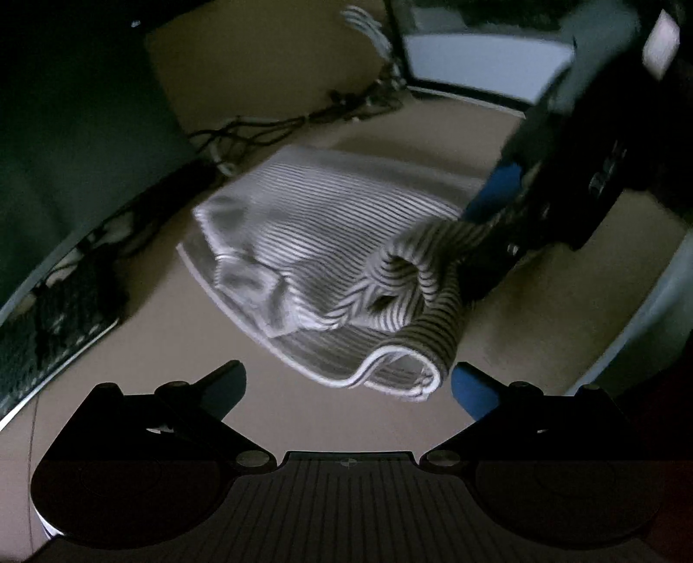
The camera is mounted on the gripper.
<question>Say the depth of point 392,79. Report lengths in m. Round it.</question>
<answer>Around 0.50 m.</answer>
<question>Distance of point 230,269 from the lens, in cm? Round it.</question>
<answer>Roughly 25 cm from the viewpoint.</answer>
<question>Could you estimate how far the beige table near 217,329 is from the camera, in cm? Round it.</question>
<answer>Roughly 25 cm from the viewpoint.</answer>
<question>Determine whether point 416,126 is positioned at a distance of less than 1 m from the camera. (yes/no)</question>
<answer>Yes.</answer>
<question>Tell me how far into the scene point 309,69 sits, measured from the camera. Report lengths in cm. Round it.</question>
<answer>About 46 cm from the camera.</answer>
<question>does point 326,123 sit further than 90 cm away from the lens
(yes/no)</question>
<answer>No.</answer>
